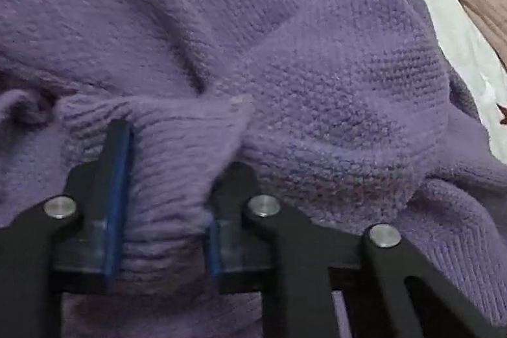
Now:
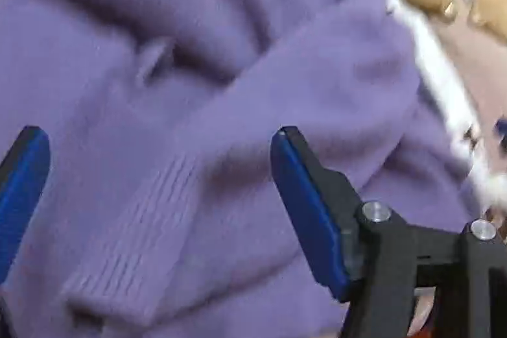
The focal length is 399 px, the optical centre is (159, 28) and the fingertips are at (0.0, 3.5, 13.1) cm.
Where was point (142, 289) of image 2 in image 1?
out of view
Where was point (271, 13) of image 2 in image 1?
[200, 20]
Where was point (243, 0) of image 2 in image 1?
[153, 8]
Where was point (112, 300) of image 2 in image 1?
out of view
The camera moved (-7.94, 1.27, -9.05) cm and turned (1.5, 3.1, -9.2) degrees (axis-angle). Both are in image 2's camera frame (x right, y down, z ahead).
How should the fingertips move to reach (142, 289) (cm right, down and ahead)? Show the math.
In image 1: out of view, so can't triangulate
Depth ~ 13.8 cm
Right of the camera ~ -0.7 cm
Down from the camera ~ 10.7 cm
Offset = (right, down, depth) - fingertips = (-0.7, 10.7, 13.8) - (0.0, 3.5, 13.1) = (-0.7, 7.2, 0.7) cm
Between the fingers? no
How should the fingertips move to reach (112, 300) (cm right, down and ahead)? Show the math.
In image 1: out of view, so can't triangulate
Depth ~ 13.0 cm
Right of the camera ~ -1.8 cm
Down from the camera ~ 10.7 cm
Offset = (right, down, depth) - fingertips = (-1.8, 10.7, 13.0) - (0.0, 3.5, 13.1) = (-1.8, 7.2, -0.1) cm
Between the fingers? no
